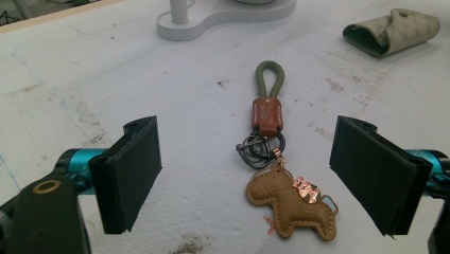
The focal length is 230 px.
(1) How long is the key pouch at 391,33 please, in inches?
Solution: 4.3 inches
